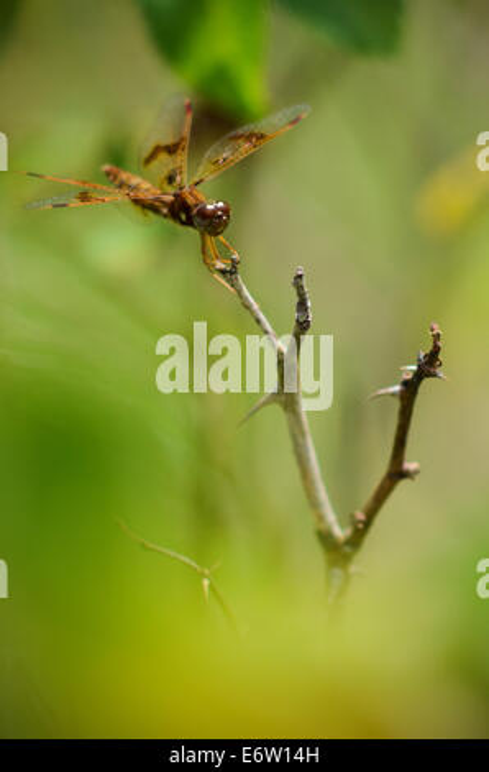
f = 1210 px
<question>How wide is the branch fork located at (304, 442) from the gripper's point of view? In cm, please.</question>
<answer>Probably around 1.9 centimetres.</answer>
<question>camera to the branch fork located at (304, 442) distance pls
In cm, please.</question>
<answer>Roughly 11.1 centimetres.</answer>
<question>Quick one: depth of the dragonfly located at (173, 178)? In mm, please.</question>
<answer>It's 138 millimetres away.</answer>
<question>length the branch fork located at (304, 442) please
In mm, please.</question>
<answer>It measures roughly 31 millimetres.</answer>
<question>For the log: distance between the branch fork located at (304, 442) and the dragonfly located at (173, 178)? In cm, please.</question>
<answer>I get 4.2 centimetres.</answer>
